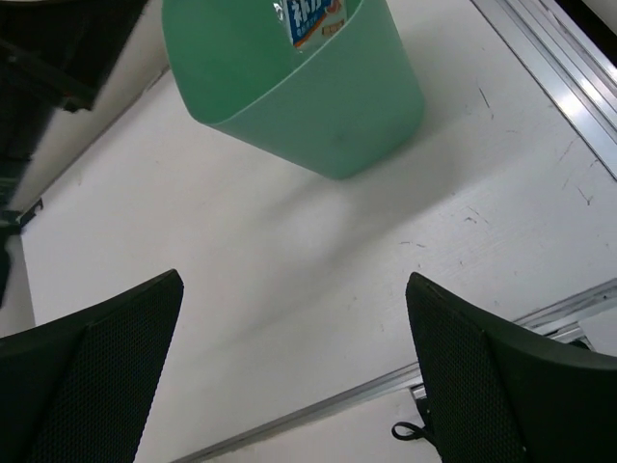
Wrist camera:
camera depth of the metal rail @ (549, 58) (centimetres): 44.7
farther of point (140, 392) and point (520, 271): point (520, 271)
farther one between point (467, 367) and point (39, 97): point (39, 97)
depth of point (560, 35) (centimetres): 44.5
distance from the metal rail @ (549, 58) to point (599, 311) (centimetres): 29.7
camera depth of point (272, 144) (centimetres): 37.9
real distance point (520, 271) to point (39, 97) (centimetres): 49.3
